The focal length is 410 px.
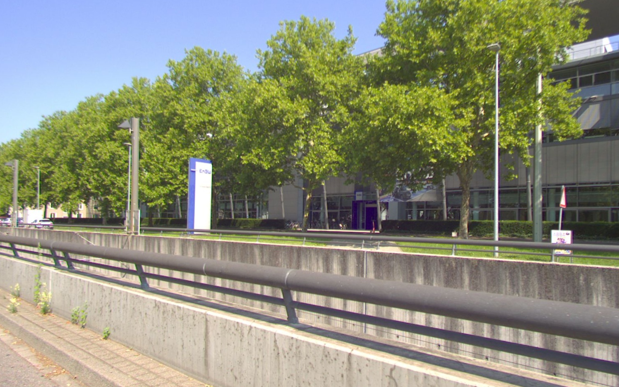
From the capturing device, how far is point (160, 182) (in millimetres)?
37568

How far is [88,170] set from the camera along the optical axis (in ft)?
159

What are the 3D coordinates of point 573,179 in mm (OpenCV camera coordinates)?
(24760, -1315, 38084)

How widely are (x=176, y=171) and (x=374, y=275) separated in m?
28.9

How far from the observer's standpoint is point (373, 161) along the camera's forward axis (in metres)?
25.0

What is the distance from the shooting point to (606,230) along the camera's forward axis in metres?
25.6

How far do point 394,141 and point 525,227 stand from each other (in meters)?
14.6

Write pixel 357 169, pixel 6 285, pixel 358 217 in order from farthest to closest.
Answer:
pixel 358 217
pixel 357 169
pixel 6 285

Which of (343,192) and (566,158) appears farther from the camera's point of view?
(343,192)

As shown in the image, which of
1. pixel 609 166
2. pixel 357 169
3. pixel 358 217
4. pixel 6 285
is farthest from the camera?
pixel 358 217

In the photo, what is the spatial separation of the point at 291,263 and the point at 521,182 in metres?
35.4

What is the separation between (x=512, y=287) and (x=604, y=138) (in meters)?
36.0

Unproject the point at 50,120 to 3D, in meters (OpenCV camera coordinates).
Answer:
(-43.53, -11.90, 71.42)

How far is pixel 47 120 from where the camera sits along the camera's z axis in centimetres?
7197

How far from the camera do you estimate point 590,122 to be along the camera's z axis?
37.4 m

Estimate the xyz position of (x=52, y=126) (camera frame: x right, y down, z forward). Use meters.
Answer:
(-41.09, -10.42, 67.74)

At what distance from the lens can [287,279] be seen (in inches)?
542

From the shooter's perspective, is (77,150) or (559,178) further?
(77,150)

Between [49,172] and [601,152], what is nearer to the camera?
[601,152]

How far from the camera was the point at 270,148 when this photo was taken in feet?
94.3

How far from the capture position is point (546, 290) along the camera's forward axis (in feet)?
27.8

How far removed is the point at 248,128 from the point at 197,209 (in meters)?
8.01

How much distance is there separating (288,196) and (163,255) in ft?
140
